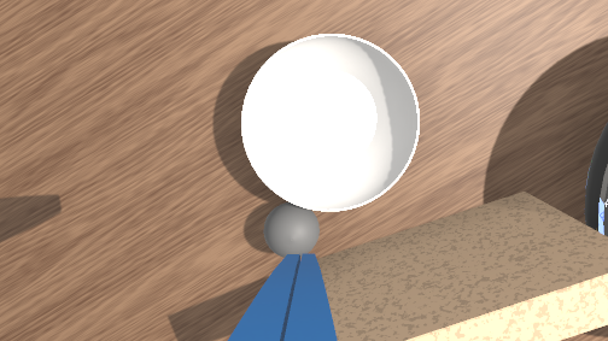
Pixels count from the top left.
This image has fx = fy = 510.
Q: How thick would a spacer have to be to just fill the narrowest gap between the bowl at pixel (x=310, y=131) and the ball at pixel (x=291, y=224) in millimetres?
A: 7mm
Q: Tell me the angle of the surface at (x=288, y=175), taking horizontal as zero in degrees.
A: 53°
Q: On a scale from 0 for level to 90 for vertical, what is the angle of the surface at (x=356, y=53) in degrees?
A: 57°
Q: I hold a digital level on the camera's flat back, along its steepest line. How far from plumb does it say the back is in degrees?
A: 78°
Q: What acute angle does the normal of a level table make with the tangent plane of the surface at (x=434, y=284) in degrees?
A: 0°
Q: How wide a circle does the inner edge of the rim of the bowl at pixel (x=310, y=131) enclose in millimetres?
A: 115mm
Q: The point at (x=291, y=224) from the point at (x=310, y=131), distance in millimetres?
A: 70mm
